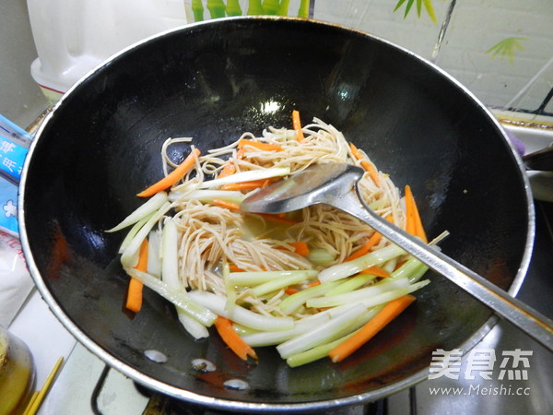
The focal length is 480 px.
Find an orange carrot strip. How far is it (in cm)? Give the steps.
Position in the image: (370, 328)
Endpoints: (332, 360), (411, 295)
Apparent size = √((411 - 332)² + (360 - 295)²) = 102 px
True size ≈ 6.8 cm
Depth = focal length × true size / apparent size = 480 × 6.8 / 102 = 32.0 cm
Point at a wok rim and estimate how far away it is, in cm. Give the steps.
Position in the image: (235, 403)
Endpoints: (25, 255), (534, 237)
Apparent size = √((534 - 25)² + (255 - 237)²) = 509 px
True size ≈ 26.9 cm
Depth = focal length × true size / apparent size = 480 × 26.9 / 509 = 25.4 cm
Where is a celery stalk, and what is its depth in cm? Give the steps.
Position in the image: (358, 294)
Endpoints: (308, 306), (408, 281)
Apparent size = √((408 - 308)² + (306 - 281)²) = 103 px
True size ≈ 7.4 cm
Depth = focal length × true size / apparent size = 480 × 7.4 / 103 = 34.5 cm
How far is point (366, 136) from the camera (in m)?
0.428
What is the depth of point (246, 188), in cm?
41.0
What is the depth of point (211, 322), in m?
0.324
